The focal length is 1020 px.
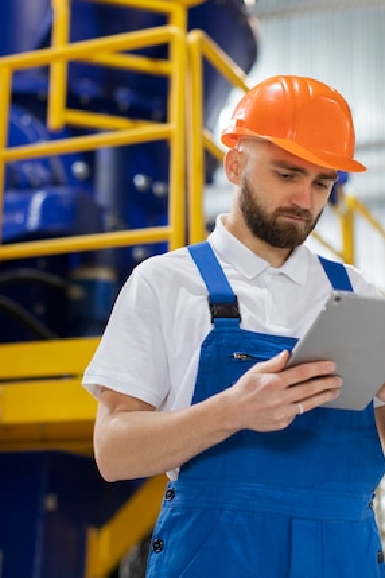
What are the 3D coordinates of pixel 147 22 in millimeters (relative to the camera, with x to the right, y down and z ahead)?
(-232, -1369, 5221)

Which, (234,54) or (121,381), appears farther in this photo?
(234,54)

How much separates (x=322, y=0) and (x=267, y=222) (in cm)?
1437

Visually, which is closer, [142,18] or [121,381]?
[121,381]

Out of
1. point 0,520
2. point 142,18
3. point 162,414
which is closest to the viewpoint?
point 162,414

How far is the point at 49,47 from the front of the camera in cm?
515

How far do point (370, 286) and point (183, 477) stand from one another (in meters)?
0.68

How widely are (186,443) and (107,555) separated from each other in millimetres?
2599

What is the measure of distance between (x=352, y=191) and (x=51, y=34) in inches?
459

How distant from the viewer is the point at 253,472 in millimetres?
1963

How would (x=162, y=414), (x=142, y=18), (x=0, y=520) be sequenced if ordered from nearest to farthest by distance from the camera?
(x=162, y=414)
(x=0, y=520)
(x=142, y=18)

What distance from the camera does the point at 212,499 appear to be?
6.45 feet

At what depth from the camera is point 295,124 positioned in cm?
222

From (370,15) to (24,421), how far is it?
14089 mm

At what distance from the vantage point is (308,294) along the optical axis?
224 cm

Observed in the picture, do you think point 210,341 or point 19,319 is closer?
point 210,341

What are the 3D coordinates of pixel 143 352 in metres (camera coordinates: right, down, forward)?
(-0.10, 0.13, 2.09)

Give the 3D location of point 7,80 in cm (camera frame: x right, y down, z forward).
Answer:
(-78, -88, 432)

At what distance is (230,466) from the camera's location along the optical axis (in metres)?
1.98

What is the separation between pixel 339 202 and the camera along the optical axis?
6011 mm

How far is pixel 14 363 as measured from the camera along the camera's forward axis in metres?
4.00

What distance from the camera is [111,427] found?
2016 millimetres

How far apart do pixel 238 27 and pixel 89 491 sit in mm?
2827
